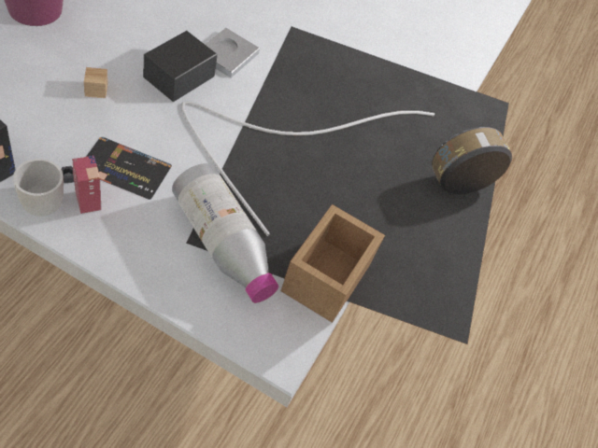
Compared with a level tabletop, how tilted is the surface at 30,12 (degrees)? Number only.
81
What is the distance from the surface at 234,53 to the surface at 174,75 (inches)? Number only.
4.3
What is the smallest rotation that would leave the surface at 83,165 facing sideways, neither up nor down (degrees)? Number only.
90
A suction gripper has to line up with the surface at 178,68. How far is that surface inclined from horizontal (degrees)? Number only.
0
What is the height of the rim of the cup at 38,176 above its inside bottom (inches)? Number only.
1.4
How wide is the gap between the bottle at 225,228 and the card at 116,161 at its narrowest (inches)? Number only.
1.0
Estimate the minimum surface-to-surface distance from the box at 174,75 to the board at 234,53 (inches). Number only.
0.3
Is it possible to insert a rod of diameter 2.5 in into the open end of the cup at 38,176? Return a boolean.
false
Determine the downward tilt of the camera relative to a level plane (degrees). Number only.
54
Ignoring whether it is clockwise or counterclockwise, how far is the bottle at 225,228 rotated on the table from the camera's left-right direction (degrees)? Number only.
58
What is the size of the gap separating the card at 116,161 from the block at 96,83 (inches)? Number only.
2.3
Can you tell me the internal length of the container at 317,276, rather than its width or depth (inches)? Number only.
2.7
